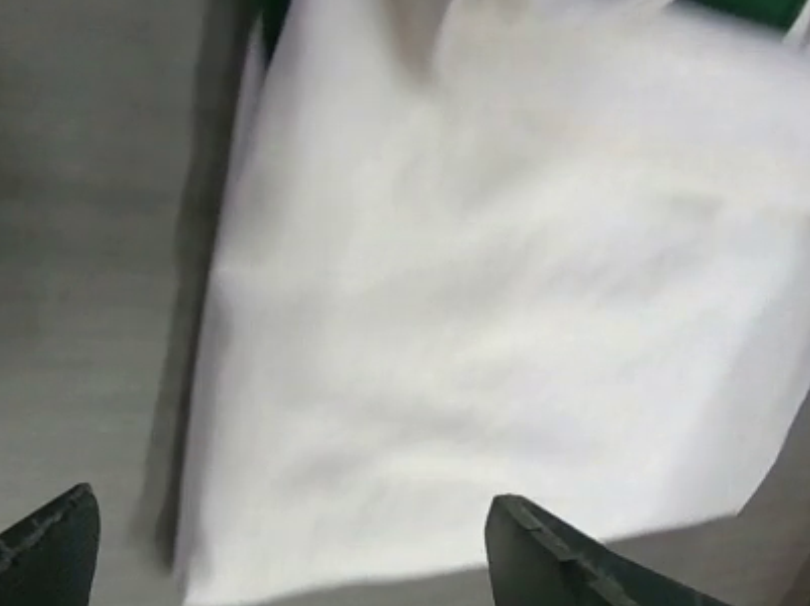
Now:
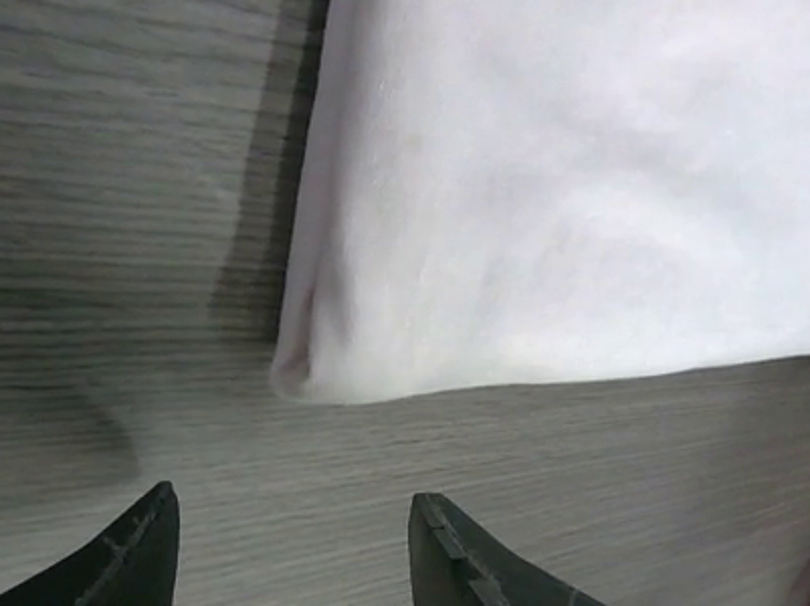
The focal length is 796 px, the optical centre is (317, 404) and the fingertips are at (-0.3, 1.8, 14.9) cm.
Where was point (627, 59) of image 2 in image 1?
[423, 370]
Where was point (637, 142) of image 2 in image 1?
[441, 419]
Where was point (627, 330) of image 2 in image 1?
[450, 542]
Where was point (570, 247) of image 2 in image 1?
[388, 495]
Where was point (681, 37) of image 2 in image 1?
[467, 350]
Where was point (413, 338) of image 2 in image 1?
[261, 569]
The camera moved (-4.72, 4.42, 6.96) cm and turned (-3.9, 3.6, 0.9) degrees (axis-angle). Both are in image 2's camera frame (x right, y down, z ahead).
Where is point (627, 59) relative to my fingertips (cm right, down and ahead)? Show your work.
Match in image 1: (423, 370)
Lens distortion: small
Without the rotation = (423, 370) rotated by (3.9, -3.6, -0.9) degrees = (372, 315)
Shift in y = 315 - 59 = 256 px
Pixels from centre = 315 - 404 = -89 px
Depth = (focal length * move down - pixels from centre * move ahead) / shift = (796 * 4.42 - (-89) * 6.96) / 256 = (3518.32 - (-619.44)) / 256 = 4137.76 / 256 = 16.2 cm
Right of the camera = (x - centre x) * depth / focal length = (627 - 317) * 16.2 / 796 = 6.3 cm
Down from the camera = (y - centre y) * depth / focal length = (59 - 404) * 16.2 / 796 = -7.0 cm
Offset = (right, down, depth) - fingertips = (6.3, -7.0, 16.2) - (-0.3, 1.8, 14.9) = (6.6, -8.8, 1.3) cm
Between the fingers? no
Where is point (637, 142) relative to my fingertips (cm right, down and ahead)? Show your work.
Match in image 1: (441, 419)
Lens distortion: small
Without the rotation = (441, 419) rotated by (3.9, -3.6, -0.9) degrees = (390, 363)
Shift in x = 390 - 637 = -247 px
Pixels from centre = 390 - 317 = 73 px
Depth = (focal length * move right - pixels from centre * move ahead) / shift = (796 * (-4.72) - 73 * 6.96) / (-247) = (-3757.12 - 508.08) / (-247) = -4265.2 / (-247) = 17.3 cm
Right of the camera = (x - centre x) * depth / focal length = (637 - 317) * 17.3 / 796 = 7.0 cm
Down from the camera = (y - centre y) * depth / focal length = (142 - 404) * 17.3 / 796 = -5.7 cm
Offset = (right, down, depth) - fingertips = (7.0, -5.7, 17.3) - (-0.3, 1.8, 14.9) = (7.3, -7.5, 2.4) cm
Between the fingers? no
